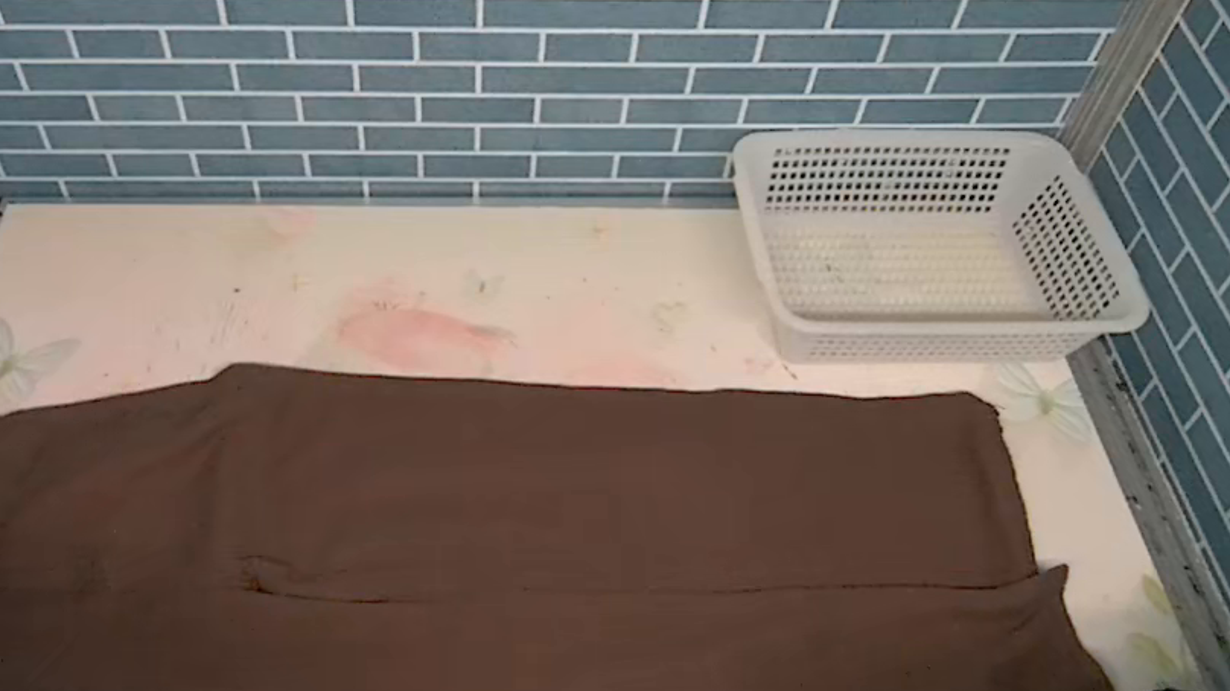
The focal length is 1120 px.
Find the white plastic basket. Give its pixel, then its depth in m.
(868, 245), 1.200 m
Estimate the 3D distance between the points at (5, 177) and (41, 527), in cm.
46.7
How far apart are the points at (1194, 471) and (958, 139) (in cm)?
38.9
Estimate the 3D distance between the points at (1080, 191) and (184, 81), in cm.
90.9
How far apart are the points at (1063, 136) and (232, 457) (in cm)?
92.3
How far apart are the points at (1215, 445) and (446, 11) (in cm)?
80.4
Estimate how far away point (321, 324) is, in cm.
113.1
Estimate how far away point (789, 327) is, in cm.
101.9
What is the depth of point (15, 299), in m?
1.16
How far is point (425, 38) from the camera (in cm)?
110.7
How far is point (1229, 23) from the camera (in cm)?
98.8
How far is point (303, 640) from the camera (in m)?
0.92
